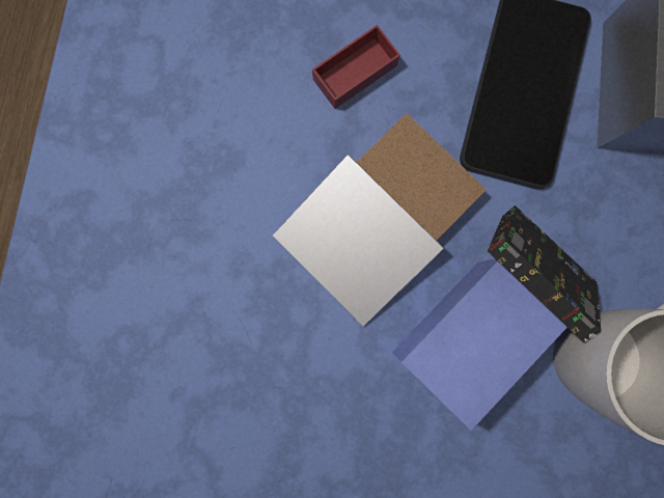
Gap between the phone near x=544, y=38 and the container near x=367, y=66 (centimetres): 7 cm
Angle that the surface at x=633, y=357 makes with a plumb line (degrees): 89 deg
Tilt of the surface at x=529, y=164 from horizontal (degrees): 0 deg
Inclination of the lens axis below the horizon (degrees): 85 deg
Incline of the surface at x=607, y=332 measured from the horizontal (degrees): 89 deg
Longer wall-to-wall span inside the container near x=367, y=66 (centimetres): 6 cm
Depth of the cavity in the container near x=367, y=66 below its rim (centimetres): 2 cm
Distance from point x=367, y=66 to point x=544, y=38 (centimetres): 15 cm
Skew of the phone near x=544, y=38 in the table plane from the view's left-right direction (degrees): 75 deg
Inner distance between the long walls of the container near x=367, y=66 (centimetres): 3 cm
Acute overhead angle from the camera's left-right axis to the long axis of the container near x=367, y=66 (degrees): 36 deg
